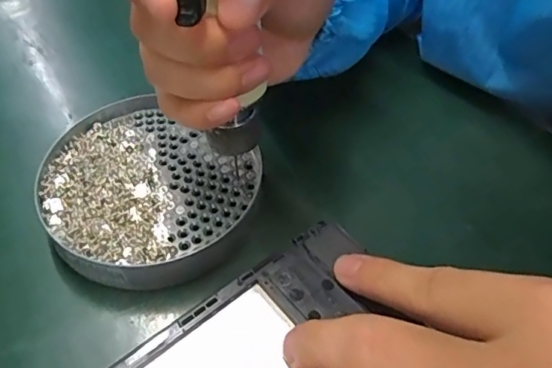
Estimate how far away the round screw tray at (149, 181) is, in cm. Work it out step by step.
Edge pixels: (34, 188), (261, 188)
Actual size ≈ 11.7 cm
Size in the image = 261 - 34 = 227 px
Focal length ≈ 490 px
Distance from the camera = focal length * actual size / size in the image = 490 * 11.7 / 227 = 25.3 cm
